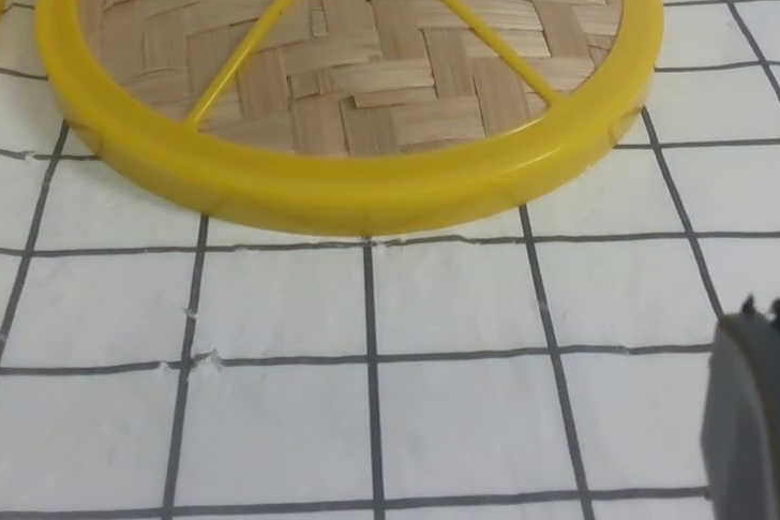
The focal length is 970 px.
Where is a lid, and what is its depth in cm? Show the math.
Pixel: (349, 28)
Endpoints: (36, 38), (661, 38)
Apparent size = 661 - 36 = 625 px
Physical size ≈ 21.3 cm
Depth = focal length * physical size / apparent size = 970 * 21.3 / 625 = 33.1 cm
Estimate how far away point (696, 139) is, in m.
0.323
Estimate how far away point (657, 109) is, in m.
0.334
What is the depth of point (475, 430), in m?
0.243
